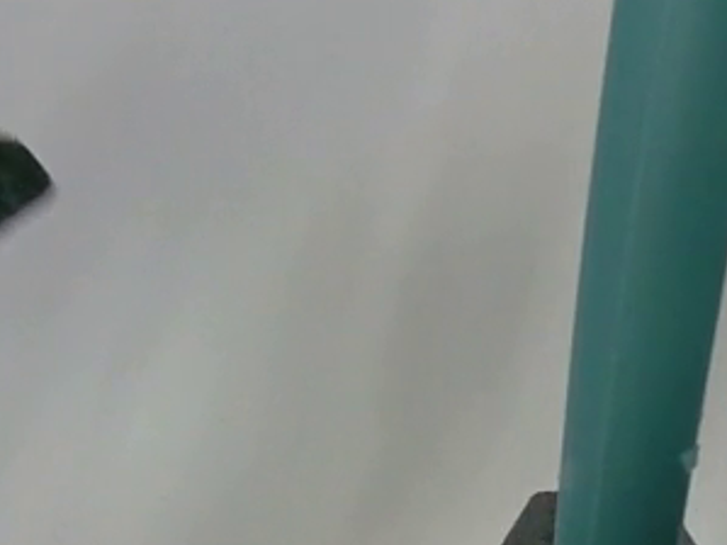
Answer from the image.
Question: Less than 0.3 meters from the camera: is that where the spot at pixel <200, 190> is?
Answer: no

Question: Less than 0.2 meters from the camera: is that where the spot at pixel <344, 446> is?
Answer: no

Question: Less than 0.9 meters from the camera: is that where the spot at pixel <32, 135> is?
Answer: yes

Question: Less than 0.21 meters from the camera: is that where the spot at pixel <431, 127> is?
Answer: no

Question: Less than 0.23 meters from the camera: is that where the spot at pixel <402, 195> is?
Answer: no

